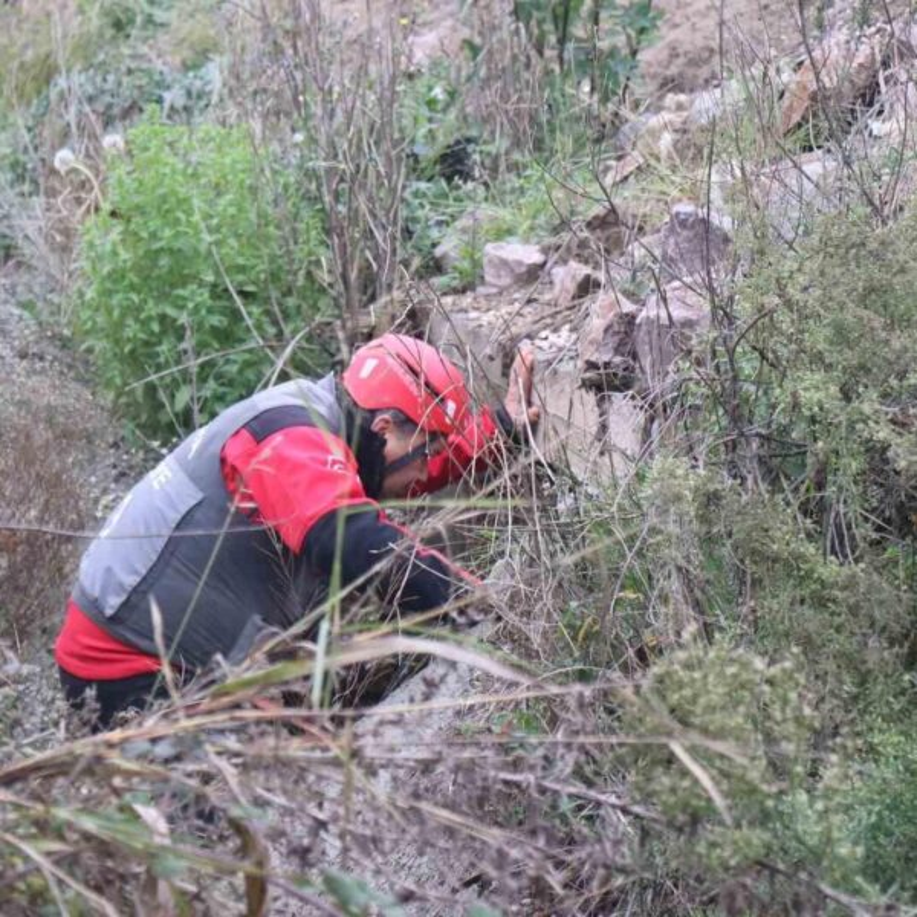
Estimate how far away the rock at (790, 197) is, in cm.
432.4
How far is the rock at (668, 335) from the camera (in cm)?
454.3
